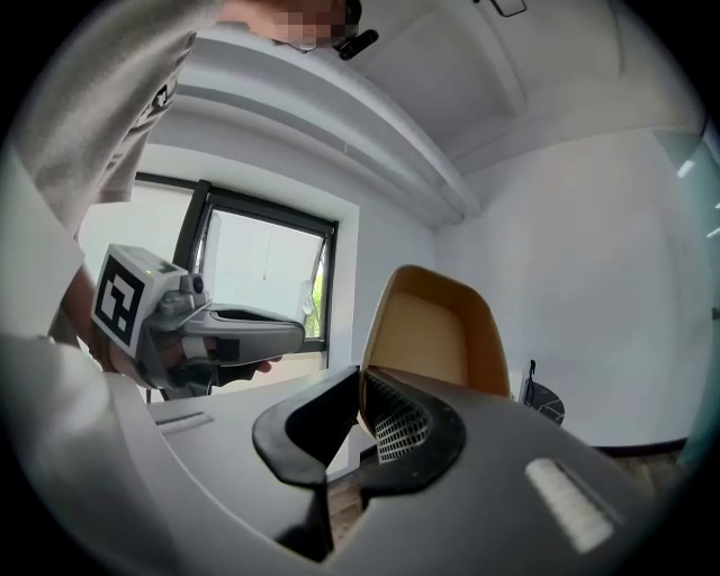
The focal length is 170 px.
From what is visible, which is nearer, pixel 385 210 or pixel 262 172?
pixel 262 172

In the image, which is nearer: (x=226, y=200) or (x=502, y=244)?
(x=226, y=200)

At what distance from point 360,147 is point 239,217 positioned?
0.87m

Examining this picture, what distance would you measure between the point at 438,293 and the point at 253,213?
3.742ft

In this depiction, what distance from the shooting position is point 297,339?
0.474 ft

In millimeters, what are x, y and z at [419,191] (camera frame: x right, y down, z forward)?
(416, -668, 1084)

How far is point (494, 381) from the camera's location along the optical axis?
129 millimetres

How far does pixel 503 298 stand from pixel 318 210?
1.44 m

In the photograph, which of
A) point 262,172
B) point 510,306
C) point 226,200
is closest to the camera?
point 262,172

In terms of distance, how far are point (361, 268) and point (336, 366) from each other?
64.2cm

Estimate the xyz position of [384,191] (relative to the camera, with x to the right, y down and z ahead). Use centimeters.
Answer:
(17.1, -68.0, 113.1)

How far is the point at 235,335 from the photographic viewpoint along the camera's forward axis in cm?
11.1

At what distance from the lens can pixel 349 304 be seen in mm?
987

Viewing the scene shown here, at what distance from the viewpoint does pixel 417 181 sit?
0.96 m

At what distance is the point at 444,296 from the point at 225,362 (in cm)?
21.8

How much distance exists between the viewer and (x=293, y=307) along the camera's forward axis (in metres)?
1.28

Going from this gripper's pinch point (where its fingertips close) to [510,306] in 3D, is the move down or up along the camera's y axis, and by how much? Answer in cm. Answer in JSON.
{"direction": "down", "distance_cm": 9.4}

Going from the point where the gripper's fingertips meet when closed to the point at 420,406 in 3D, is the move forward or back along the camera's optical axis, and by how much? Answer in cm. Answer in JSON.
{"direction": "back", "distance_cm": 4.7}

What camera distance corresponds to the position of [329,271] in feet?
3.86

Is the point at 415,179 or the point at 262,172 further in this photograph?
the point at 415,179

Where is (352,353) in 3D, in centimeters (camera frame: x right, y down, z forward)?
(-4.4, 38.4, 92.0)

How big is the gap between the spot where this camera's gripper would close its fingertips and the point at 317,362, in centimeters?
121.2

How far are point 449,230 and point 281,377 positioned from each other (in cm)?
180.5

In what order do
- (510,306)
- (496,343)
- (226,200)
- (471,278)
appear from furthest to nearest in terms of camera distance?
(471,278), (510,306), (226,200), (496,343)

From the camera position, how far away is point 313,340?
110.3cm

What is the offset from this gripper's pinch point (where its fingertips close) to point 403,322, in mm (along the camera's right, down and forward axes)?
(48, -18, 53)

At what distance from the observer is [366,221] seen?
104.1 cm
